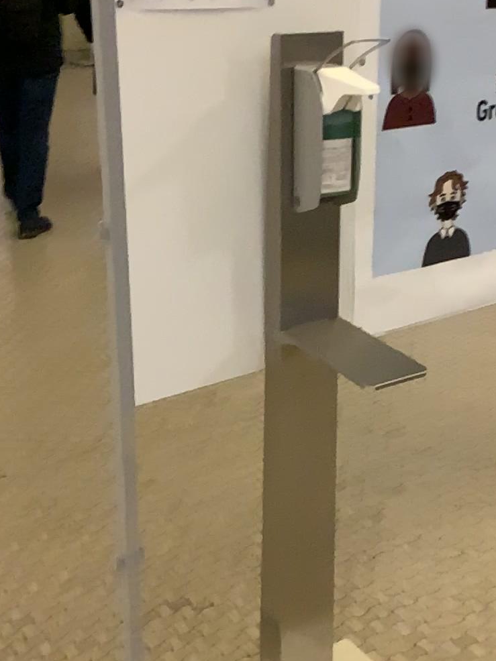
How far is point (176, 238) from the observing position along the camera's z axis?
1.78 meters

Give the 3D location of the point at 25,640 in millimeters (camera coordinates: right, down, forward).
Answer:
(-485, 679, 2423)

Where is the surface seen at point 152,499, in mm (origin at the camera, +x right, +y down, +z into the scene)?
(-265, 468, 3016)

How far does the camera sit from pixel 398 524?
2870mm

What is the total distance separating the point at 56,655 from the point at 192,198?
114cm

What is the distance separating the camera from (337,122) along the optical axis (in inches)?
68.4

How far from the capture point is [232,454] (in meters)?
3.27

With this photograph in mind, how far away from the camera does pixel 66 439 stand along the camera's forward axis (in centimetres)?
337

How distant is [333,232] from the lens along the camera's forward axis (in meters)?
1.95

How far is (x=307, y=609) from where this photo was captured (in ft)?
6.97

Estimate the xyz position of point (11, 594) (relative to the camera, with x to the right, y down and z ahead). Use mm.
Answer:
(-554, 620, 2590)

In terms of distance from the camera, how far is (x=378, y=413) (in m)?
3.49

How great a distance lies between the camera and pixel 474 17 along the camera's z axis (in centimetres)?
204

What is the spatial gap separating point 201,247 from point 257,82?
295 millimetres
